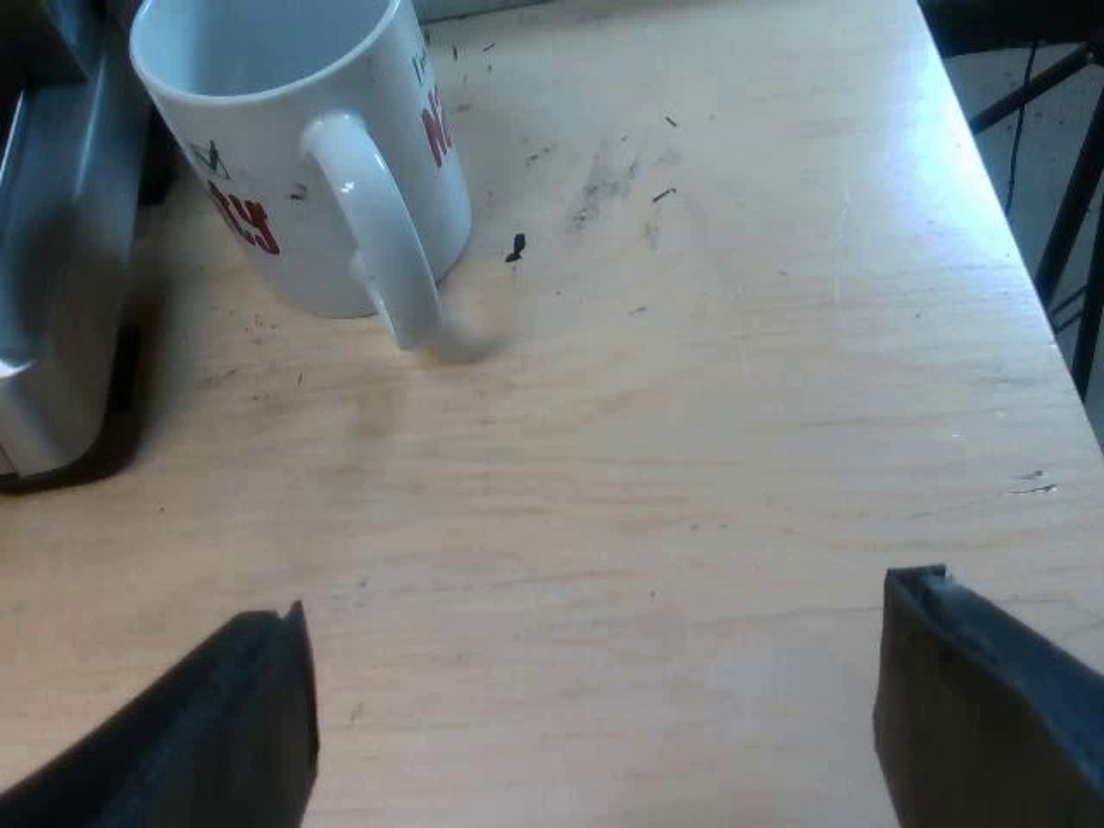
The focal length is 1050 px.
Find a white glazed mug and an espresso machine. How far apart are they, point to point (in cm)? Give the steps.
White glazed mug: pixel (294, 138), depth ≈ 29.5 cm
Espresso machine: pixel (52, 259), depth ≈ 32.5 cm
Offset in the image plane ≈ 8.6 cm
Depth offset = 32.5 - 29.5 = 3.0 cm
Distance = √(offset in the image plane² + depth offset²) = √(8.6² + 3.0²) = 9.1 cm
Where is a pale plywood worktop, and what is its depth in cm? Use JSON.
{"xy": [690, 432], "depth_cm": 32.1}
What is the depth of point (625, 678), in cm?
28.2
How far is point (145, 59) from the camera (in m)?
0.30
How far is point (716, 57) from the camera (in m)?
0.41
